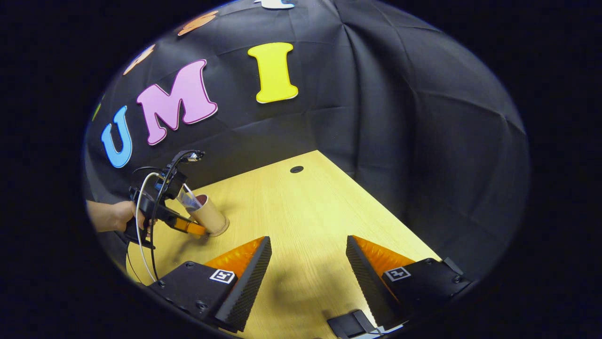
point (381, 252) distance from viewpoint: 9.6 centimeters
estimated 3D distance, point (413, 89) to point (307, 221): 60.1 centimeters
camera depth of point (307, 221): 34.1 centimeters
distance camera to point (282, 283): 20.3 centimeters
point (344, 120) z distance from camera: 62.5 centimeters
